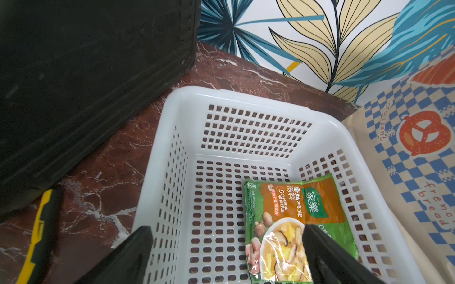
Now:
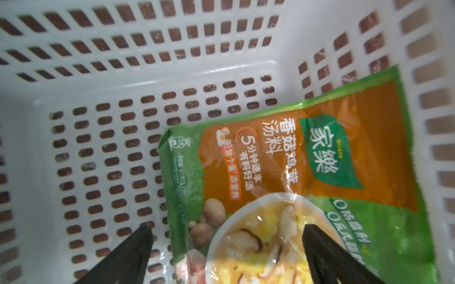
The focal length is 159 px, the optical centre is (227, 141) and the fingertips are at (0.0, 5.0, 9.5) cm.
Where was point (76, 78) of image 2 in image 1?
[211, 150]
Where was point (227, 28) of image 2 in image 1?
[275, 149]
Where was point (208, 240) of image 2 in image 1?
[263, 233]
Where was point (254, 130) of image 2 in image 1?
[283, 188]
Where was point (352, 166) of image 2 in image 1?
[324, 208]
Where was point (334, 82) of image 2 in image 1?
[314, 176]
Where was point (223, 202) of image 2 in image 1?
[271, 215]
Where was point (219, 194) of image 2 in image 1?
[270, 211]
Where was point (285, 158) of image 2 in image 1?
[296, 203]
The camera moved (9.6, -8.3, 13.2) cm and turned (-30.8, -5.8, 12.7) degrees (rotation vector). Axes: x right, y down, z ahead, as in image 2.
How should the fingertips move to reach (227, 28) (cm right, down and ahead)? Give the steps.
In image 1: (275, 149)
Lens distortion: small
Corrected for the turn = (275, 149) rotated by (30.8, 5.8, -12.7) degrees = (292, 40)
Parallax in x = 292 - 227 = 65 px
Pixels from centre = 292 - 227 = 65 px
Depth = (focal length × move right - pixels from centre × move ahead) / parallax = (159 × 9.6 - 65 × 13.2) / 65 = (1526.4 - 858) / 65 = 668.4 / 65 = 10.3 cm
Right of the camera ≈ 0.0 cm
Down from the camera ≈ -6.9 cm
Offset = (right, down, depth) - fingertips = (0.0, -6.9, 10.3) - (0.0, 5.0, 9.5) = (0.0, -11.9, 0.8) cm
Between the fingers? no
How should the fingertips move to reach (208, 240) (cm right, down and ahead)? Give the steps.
In image 1: (263, 233)
Lens distortion: small
Corrected for the turn = (263, 233) rotated by (30.8, 5.8, -12.7) degrees = (284, 130)
Parallax in y = 130 - 240 = -110 px
Pixels from centre = 130 - 141 = -11 px
Depth = (focal length × move down - pixels from centre × move ahead) / parallax = (159 × (-8.3) - (-11) × 13.2) / (-110) = (-1319.7 - (-145.2)) / (-110) = -1174.5 / (-110) = 10.7 cm
Right of the camera ≈ -1.3 cm
Down from the camera ≈ 6.2 cm
Offset = (right, down, depth) - fingertips = (-1.3, 6.2, 10.7) - (0.0, 5.0, 9.5) = (-1.3, 1.2, 1.2) cm
Between the fingers? maybe
